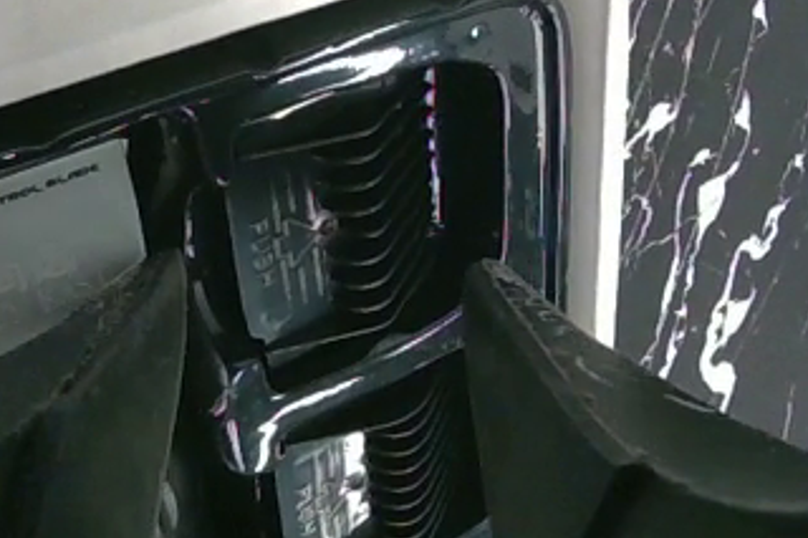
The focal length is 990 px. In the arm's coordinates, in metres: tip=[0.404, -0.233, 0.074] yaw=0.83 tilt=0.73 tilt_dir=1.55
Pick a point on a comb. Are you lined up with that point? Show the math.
Comb: pixel (337, 236)
Going straight down, the gripper lands at: (279, 241)
Gap right in the image ≈ 0.010 m
Gap up in the image ≈ -0.002 m
Image right, in the arm's axes = (cos(yaw), sin(yaw)) = (cos(0.83), sin(0.83)) = (0.675, 0.738)
Image up, in the arm's axes = (-sin(yaw), cos(yaw)) = (-0.738, 0.675)
Move = gap right * image right + gap up * image up = 0.010 * (0.675, 0.738) + (-0.002) * (-0.738, 0.675) = (0.008, 0.006) m
Goal = tip + move = (0.404, -0.233) + (0.008, 0.006) = (0.412, -0.227) m
Length of the move = sqrt(0.008^2 + 0.006^2) = 0.010 m
Lined up (within 0.02 m)? 0.010 < 0.02, so yes
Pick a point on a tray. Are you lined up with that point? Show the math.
Tray: pixel (528, 51)
Going straight down, the gripper lands at: (279, 241)
Gap right in the image ≈ 0.042 m
Gap up in the image ≈ 0.028 m
Image right, in the arm's axes = (cos(yaw), sin(yaw)) = (cos(0.83), sin(0.83)) = (0.675, 0.738)
Image up, in the arm's axes = (-sin(yaw), cos(yaw)) = (-0.738, 0.675)
Move = gap right * image right + gap up * image up = 0.042 * (0.675, 0.738) + 0.028 * (-0.738, 0.675) = (0.008, 0.050) m
Goal = tip + move = (0.404, -0.233) + (0.008, 0.050) = (0.412, -0.183) m
Length of the move = sqrt(0.008^2 + 0.050^2) = 0.051 m
Lined up (within 0.02 m)? 0.051 >= 0.02, so no
